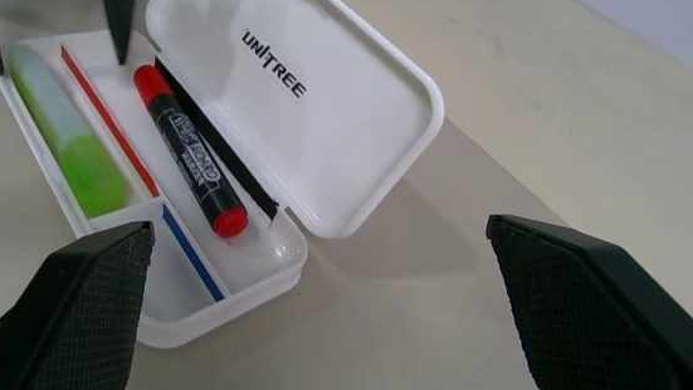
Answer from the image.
Query: What's the camera's distance to the red marker at (224, 211)? Reply in plain English.
Result: About 232 mm.
Query: The red marker at (224, 211) width? Reply in plain English.
Result: I'd put it at 16 mm.
